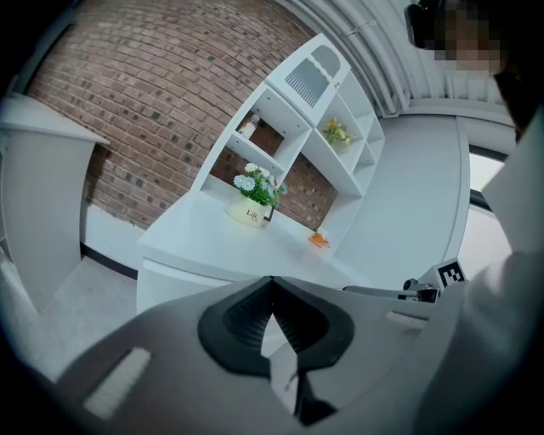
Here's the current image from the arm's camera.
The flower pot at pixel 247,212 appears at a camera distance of 0.379 meters.
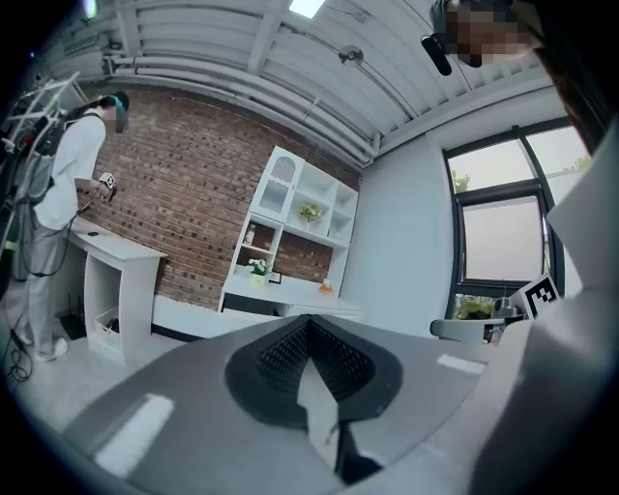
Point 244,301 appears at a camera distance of 0.986 meters.
